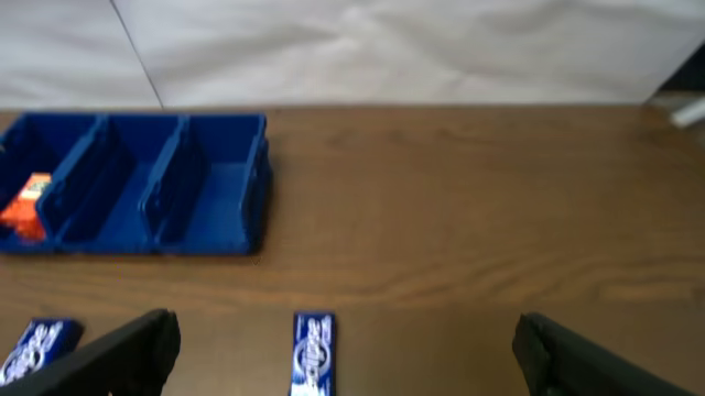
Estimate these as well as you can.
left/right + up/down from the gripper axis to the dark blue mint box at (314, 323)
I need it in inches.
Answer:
Go 1.4in left and 7.1in down.
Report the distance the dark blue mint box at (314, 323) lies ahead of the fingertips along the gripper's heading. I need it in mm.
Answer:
Roughly 161mm.
